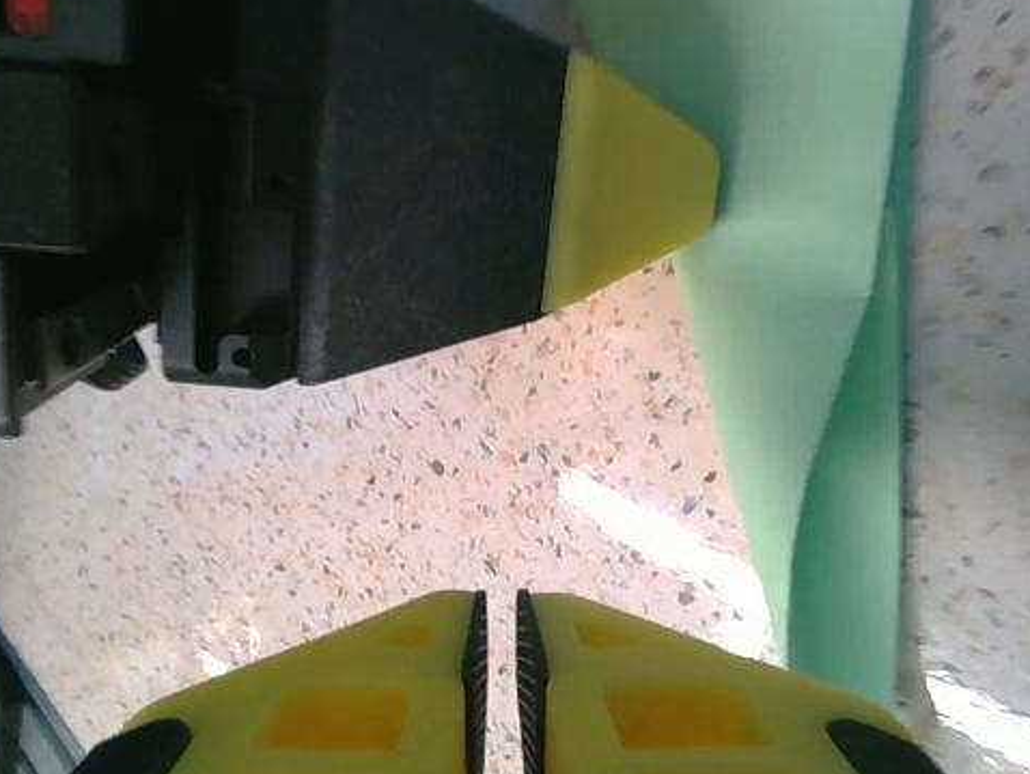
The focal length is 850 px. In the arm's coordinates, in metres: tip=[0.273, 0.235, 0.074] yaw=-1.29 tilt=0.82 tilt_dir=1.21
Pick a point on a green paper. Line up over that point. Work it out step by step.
Green paper: at (746, 52)
Spot straight below the gripper: (751, 519)
Gap right in the image ~ 0.003 m
Gap up in the image ~ 0.077 m
Image right, in the arm's axes = (cos(yaw), sin(yaw)) = (cos(-1.29), sin(-1.29)) = (0.277, -0.961)
Image up, in the arm's axes = (-sin(yaw), cos(yaw)) = (0.961, 0.277)
Move = gap right * image right + gap up * image up = 0.003 * (0.277, -0.961) + 0.077 * (0.961, 0.277) = (0.075, 0.018) m
Target = tip + move = (0.273, 0.235) + (0.075, 0.018) = (0.348, 0.253) m
Length of the move = sqrt(0.075**2 + 0.018**2) = 0.077 m
Already lined up (within 0.02 m)? 0.077 >= 0.02, so no
